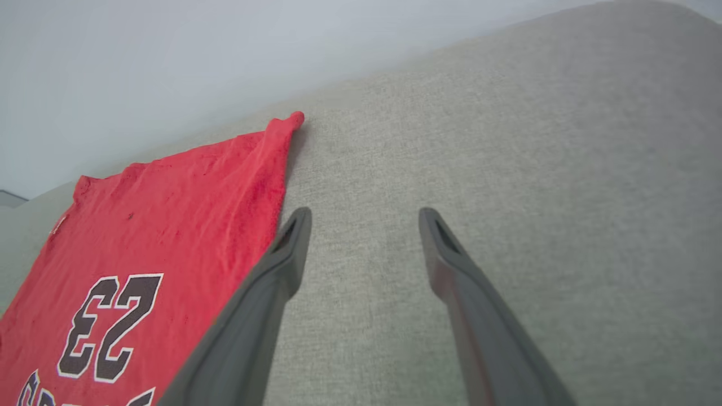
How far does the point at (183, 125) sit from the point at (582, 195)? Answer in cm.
59.9

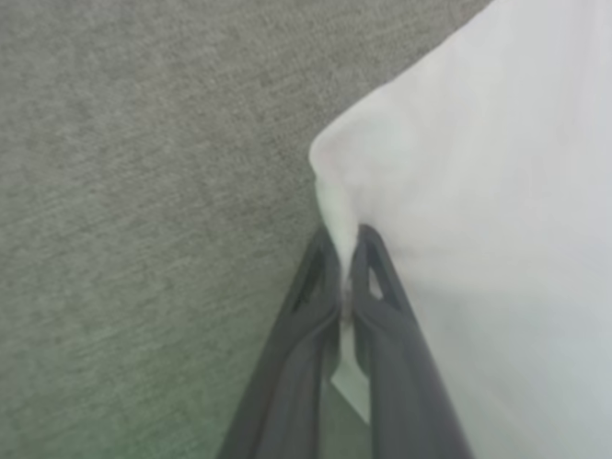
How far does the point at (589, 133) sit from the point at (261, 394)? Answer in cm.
9.4

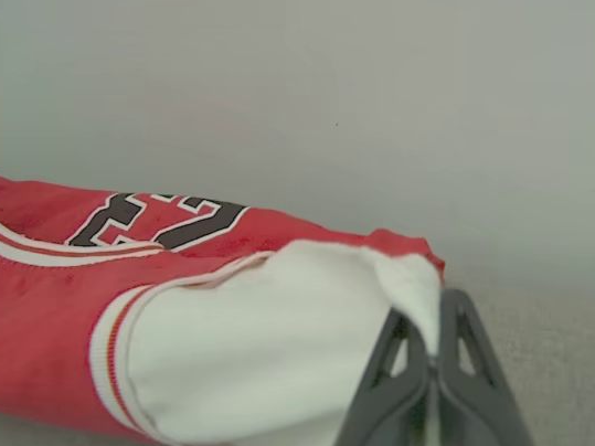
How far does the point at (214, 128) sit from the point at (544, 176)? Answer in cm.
25.6

